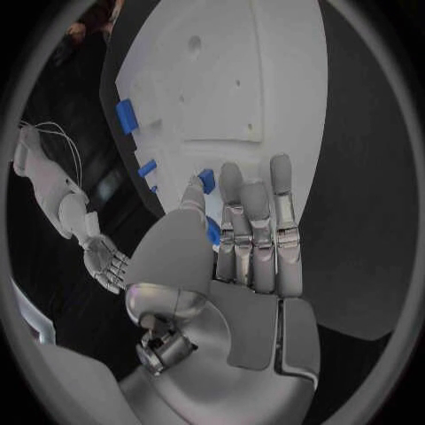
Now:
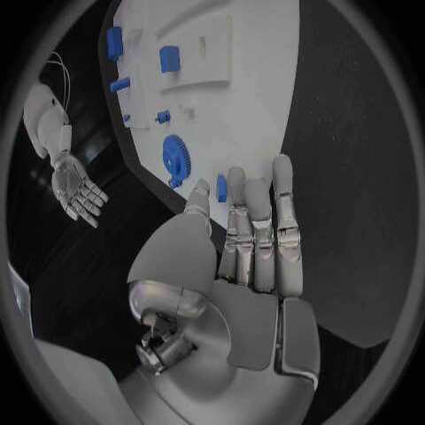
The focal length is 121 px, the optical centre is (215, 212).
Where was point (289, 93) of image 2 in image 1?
[298, 220]
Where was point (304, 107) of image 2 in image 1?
[307, 225]
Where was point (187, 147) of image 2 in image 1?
[220, 226]
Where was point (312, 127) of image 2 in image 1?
[312, 235]
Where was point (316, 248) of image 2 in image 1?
[316, 286]
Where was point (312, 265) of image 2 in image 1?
[316, 294]
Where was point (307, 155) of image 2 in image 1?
[308, 246]
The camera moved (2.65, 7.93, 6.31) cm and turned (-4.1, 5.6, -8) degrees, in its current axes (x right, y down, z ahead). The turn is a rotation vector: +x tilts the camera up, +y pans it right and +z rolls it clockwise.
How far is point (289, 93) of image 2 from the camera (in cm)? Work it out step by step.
Match in image 1: (298, 220)
Lens distortion: too large to triangulate
Depth ≈ 6.2 cm
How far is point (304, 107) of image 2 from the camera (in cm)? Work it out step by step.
Match in image 1: (307, 225)
Lens distortion: too large to triangulate
Depth ≈ 6.2 cm
